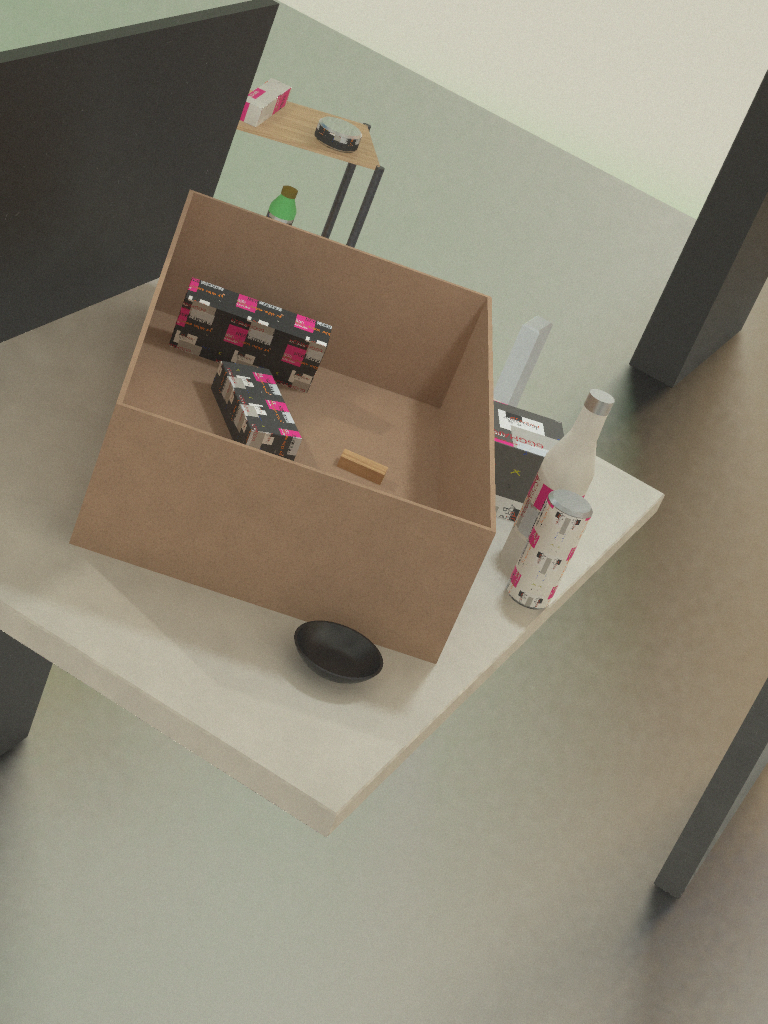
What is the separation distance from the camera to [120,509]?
207.5cm

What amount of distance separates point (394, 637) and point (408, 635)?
15mm

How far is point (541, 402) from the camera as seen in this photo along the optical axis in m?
5.140

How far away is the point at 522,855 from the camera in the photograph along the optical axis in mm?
3529

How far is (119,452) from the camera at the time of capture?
2.043 metres

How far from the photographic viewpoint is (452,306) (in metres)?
2.598

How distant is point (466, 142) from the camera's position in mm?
6642

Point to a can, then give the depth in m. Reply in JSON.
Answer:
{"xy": [549, 549], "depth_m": 2.276}

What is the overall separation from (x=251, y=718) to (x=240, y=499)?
236 millimetres

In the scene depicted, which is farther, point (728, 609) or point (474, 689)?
point (728, 609)

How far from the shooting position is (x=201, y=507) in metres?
2.070

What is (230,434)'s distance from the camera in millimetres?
2405

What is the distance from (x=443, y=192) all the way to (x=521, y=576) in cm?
400.1

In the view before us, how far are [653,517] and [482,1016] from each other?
1895 mm

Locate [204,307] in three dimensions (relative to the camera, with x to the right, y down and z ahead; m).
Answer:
(-0.217, -0.247, 2.486)

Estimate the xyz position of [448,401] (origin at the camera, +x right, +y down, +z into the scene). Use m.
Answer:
(0.082, -0.141, 2.619)

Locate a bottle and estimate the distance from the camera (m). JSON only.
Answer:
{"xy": [561, 470], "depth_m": 2.316}

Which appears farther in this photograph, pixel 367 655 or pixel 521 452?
pixel 521 452

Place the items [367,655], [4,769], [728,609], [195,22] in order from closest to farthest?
[367,655], [195,22], [4,769], [728,609]
